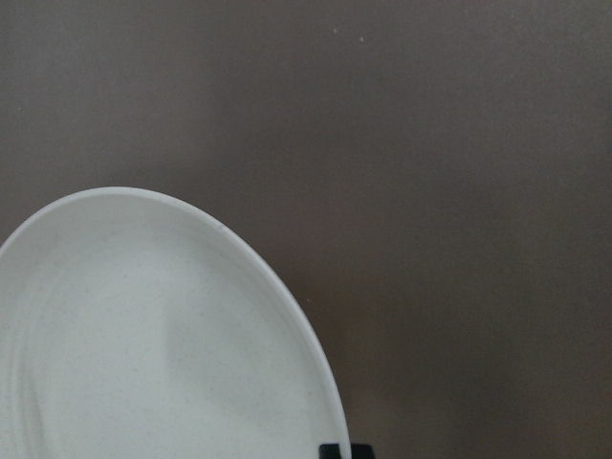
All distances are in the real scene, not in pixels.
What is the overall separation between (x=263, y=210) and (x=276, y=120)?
0.045m

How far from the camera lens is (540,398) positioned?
0.172 meters

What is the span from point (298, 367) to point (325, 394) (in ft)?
0.053

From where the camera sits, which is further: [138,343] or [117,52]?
[117,52]

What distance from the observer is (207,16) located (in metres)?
0.238

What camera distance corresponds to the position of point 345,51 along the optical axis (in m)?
0.210

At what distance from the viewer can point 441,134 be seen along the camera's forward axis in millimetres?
192

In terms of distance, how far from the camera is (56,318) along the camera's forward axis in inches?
8.98

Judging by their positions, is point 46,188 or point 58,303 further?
point 46,188

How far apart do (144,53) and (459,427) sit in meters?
0.248

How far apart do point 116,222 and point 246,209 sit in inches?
2.44

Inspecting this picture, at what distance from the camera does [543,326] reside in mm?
174

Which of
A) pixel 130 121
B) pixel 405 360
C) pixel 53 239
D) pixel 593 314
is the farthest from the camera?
pixel 130 121

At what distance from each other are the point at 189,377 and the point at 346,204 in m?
0.111

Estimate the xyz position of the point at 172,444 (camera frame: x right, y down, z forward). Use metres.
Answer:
(-0.064, 0.104, 0.211)

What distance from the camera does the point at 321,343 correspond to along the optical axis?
20.3 cm

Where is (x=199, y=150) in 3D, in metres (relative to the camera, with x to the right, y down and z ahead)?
(-0.057, -0.041, 0.234)

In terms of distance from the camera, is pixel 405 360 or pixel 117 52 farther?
pixel 117 52

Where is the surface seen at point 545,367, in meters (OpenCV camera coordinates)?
(0.093, 0.055, 0.172)

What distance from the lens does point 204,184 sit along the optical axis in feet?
0.758

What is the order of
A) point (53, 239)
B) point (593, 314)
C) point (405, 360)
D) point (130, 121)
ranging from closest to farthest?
point (593, 314) < point (405, 360) < point (53, 239) < point (130, 121)

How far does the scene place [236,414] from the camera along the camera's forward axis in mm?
203

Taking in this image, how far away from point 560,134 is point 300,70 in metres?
0.119
